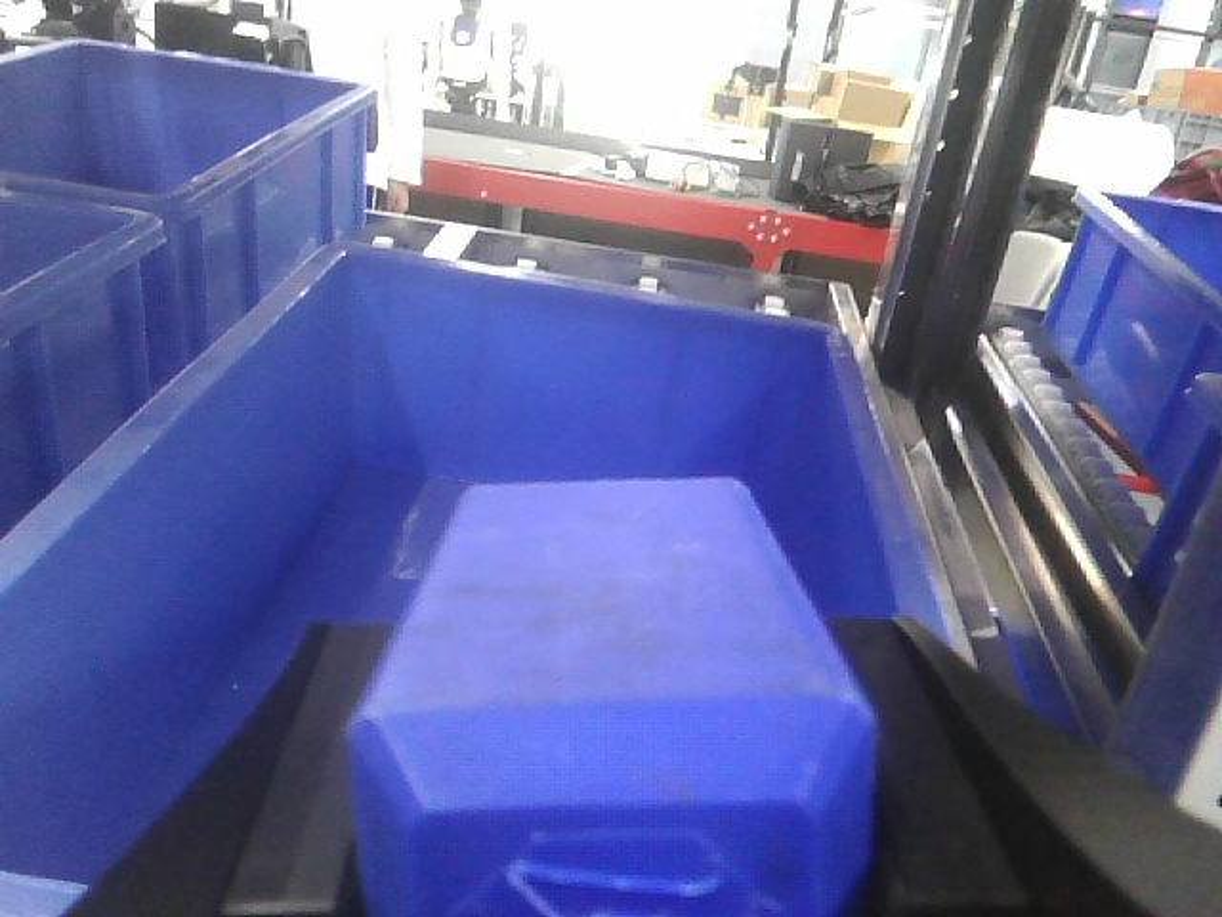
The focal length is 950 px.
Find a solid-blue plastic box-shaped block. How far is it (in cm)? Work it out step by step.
Pixel: (613, 721)
Endpoints: (367, 697), (862, 697)
Span in the image = 862 − 367 = 495 px
Physical span ≈ 3.8 cm
Distance = focal length × physical span ÷ span in the image = 950 × 3.8 ÷ 495 = 7.3 cm
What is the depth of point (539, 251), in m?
1.08
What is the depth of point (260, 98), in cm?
100.6
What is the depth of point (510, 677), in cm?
7.6
